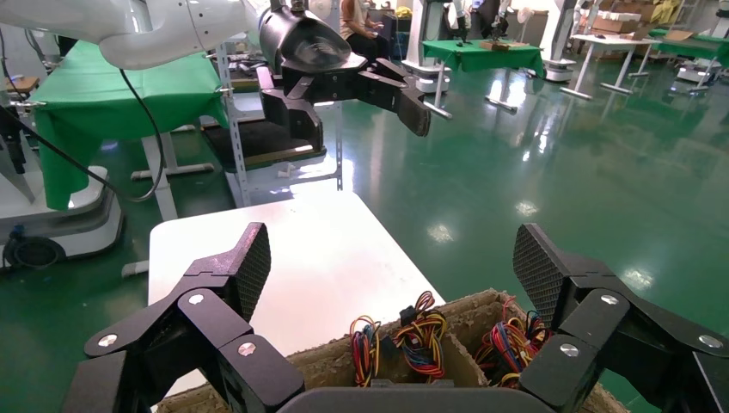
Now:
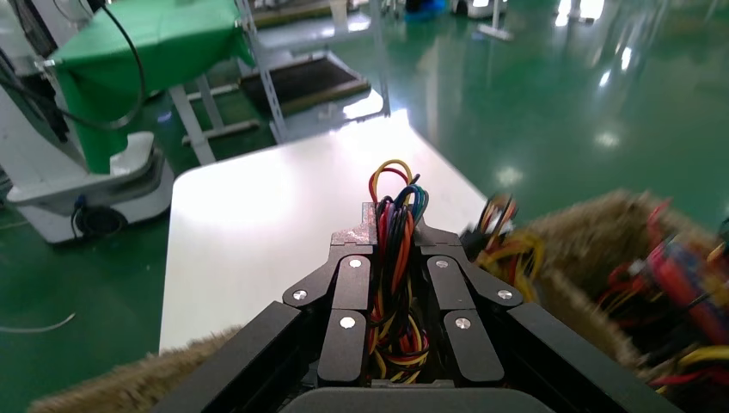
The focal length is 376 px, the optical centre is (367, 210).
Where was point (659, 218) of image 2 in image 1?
[509, 305]
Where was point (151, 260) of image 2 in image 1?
[89, 297]
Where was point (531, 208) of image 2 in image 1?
[458, 270]
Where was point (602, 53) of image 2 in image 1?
[523, 137]
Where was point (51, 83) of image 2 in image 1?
[21, 118]
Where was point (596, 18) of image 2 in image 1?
[519, 107]
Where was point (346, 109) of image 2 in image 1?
[302, 169]
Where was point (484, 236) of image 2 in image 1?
[416, 312]
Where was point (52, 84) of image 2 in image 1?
[24, 120]
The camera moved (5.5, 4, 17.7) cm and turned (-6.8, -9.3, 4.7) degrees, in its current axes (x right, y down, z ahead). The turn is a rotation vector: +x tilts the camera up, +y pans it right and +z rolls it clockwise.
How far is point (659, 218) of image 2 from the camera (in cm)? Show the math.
Same point in image 1: (509, 305)
Lens distortion: small
Corrected for the turn = (509, 305) rotated by (6.8, 9.3, -4.7) degrees = (586, 249)
Shift in x = 586 - 659 = -73 px
Pixels from centre = 586 - 367 = 219 px
Depth = (focal length * move right - pixels from centre * move ahead) / shift = (376 * 5.5 - 219 * 17.7) / (-73) = (2068 - 3876.3) / (-73) = -1808.3 / (-73) = 24.8 cm
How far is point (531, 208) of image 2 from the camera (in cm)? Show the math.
Same point in image 1: (458, 270)
Lens distortion: small
Corrected for the turn = (458, 270) rotated by (6.8, 9.3, -4.7) degrees = (528, 216)
Shift in y = 216 - 208 = 8 px, too small to triangulate
Depth by eye ~ 171.4 cm
